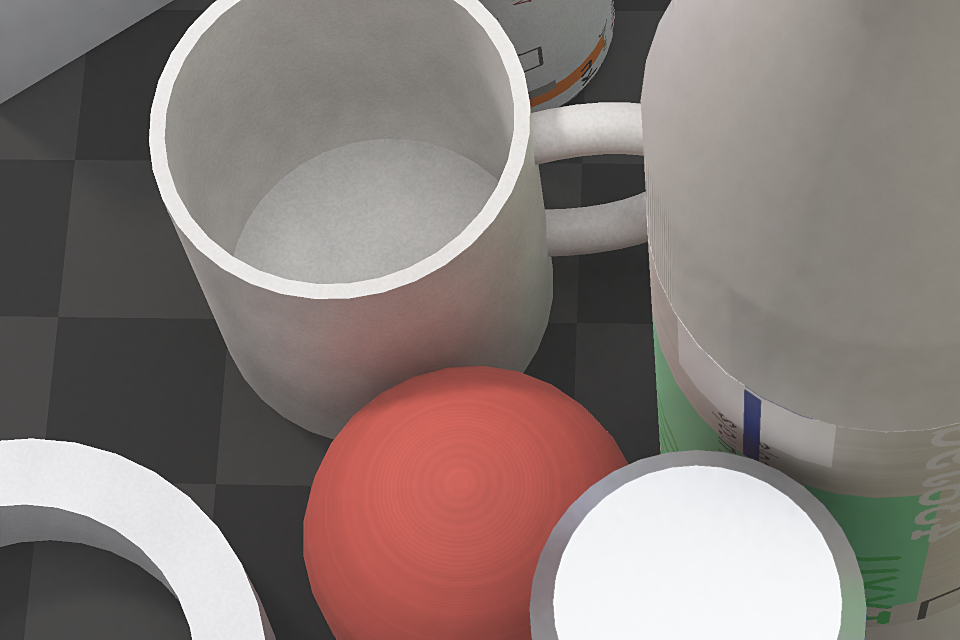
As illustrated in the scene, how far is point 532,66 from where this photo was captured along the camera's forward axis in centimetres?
60.1

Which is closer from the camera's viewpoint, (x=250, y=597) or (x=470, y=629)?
(x=470, y=629)

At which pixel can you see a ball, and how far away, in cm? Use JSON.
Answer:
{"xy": [447, 504], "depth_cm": 52.7}

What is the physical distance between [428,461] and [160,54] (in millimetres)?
154

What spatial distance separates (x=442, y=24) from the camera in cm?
56.4

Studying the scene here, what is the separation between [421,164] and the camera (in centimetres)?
62.2

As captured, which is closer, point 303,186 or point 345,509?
point 345,509

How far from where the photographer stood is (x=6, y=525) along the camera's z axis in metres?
0.590

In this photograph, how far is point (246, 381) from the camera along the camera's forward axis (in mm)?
611

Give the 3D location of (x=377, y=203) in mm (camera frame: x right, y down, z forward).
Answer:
(-22, -25, 620)

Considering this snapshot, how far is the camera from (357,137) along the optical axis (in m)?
0.623

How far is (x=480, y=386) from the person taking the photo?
544 mm

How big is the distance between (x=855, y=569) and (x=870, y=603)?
77 mm

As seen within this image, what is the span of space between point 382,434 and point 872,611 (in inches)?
3.83

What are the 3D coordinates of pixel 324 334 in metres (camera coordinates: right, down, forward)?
(-0.030, 0.003, 0.545)

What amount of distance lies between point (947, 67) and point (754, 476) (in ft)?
0.342

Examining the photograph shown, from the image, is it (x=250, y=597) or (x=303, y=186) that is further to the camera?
(x=303, y=186)

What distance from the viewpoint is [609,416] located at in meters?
0.601
